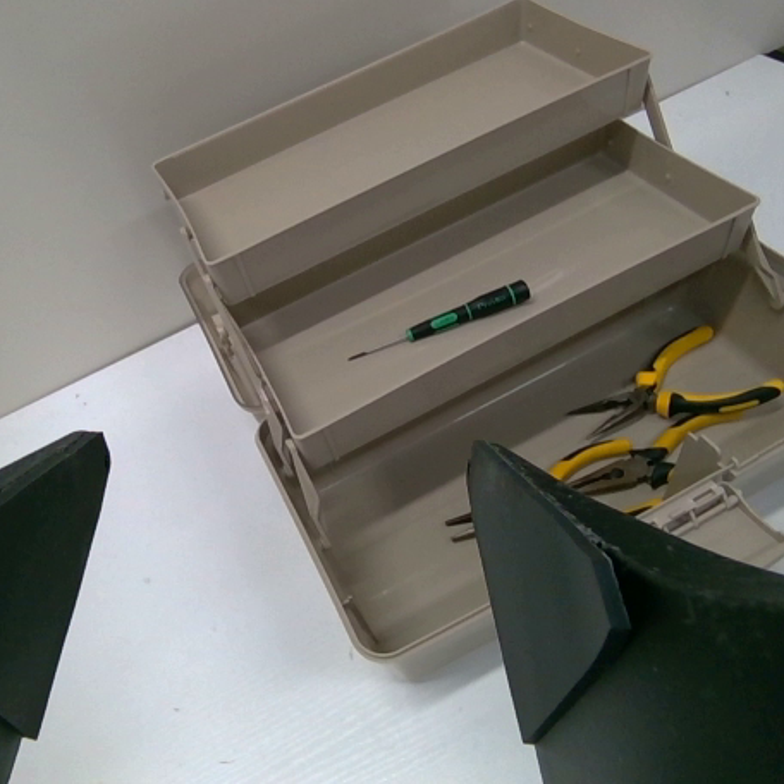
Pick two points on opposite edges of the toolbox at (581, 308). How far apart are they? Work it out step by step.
True size ≈ 40.7 cm
Endpoints: (264, 455), (754, 229)
Size in pixels = √((754 - 264)² + (455 - 229)²) = 540 px
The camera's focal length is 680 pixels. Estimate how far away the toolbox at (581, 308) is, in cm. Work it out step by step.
Distance from the camera = focal length × true size / size in pixels = 680 × 40.7 / 540 = 51.3 cm
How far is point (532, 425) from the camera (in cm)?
59.1
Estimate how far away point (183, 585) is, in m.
0.580
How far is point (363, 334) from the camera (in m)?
0.536
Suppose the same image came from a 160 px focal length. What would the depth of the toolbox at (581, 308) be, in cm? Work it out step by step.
Distance from the camera = focal length × true size / size in pixels = 160 × 40.7 / 540 = 12.1 cm
